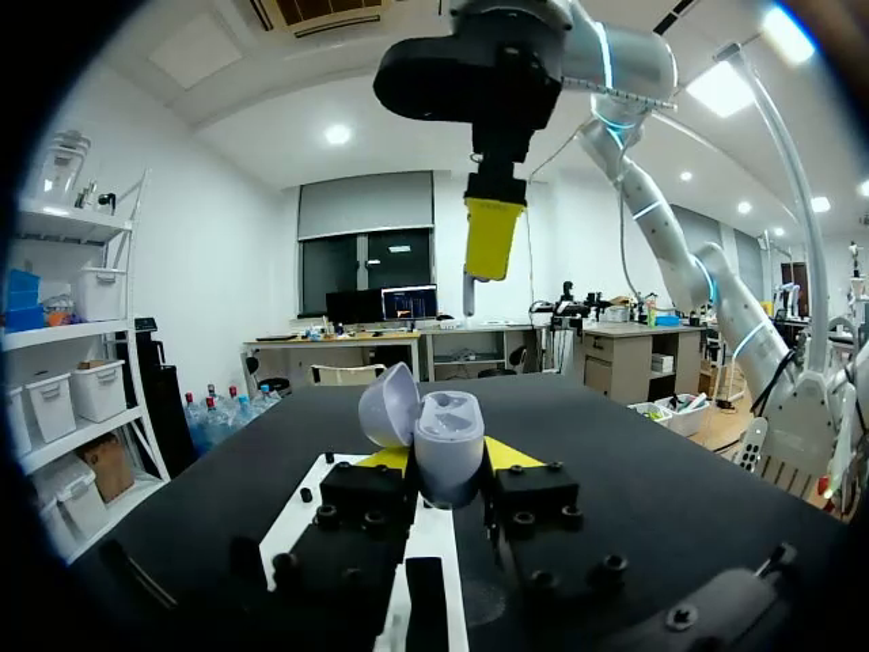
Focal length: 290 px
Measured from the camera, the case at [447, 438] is 93 mm away.
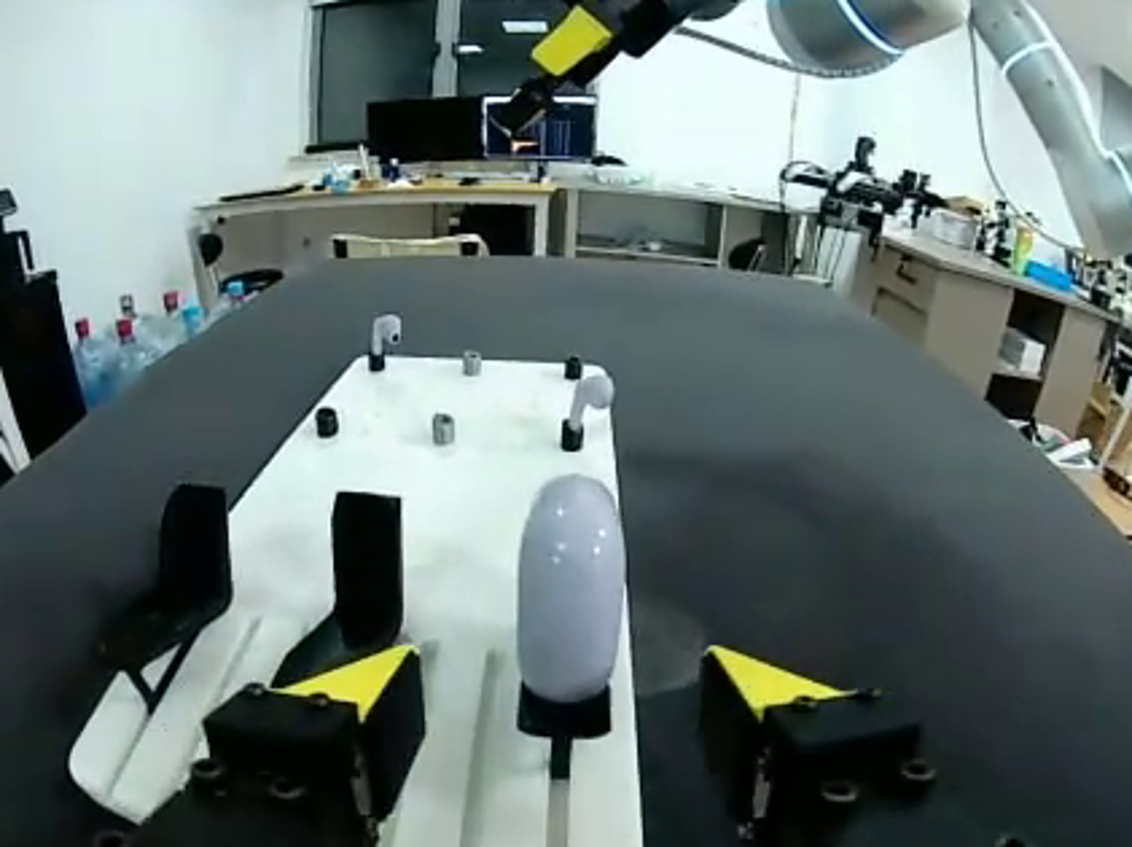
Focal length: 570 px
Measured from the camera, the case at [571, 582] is 116 mm away.
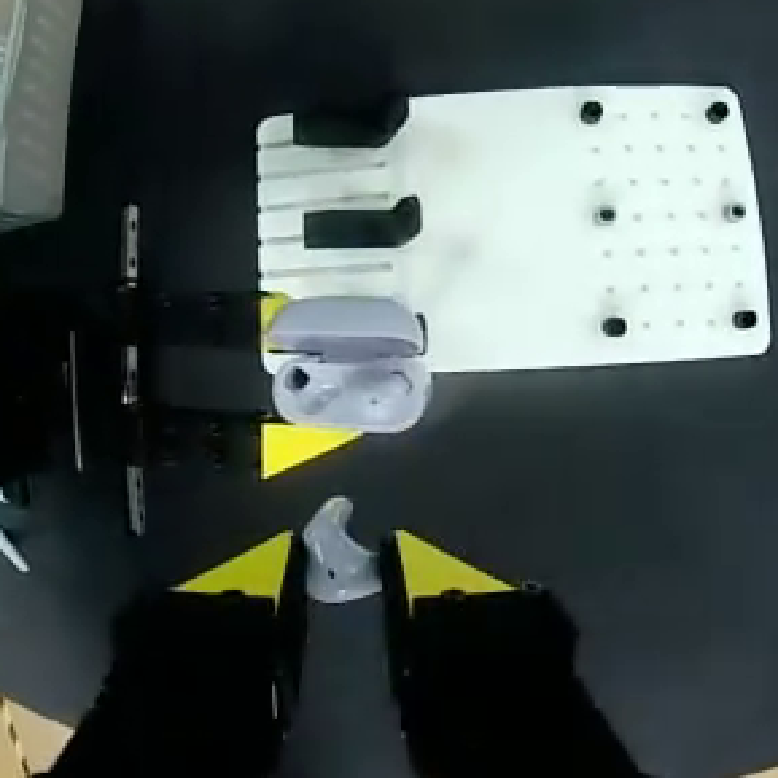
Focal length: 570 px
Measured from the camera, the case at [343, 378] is 178 mm away.
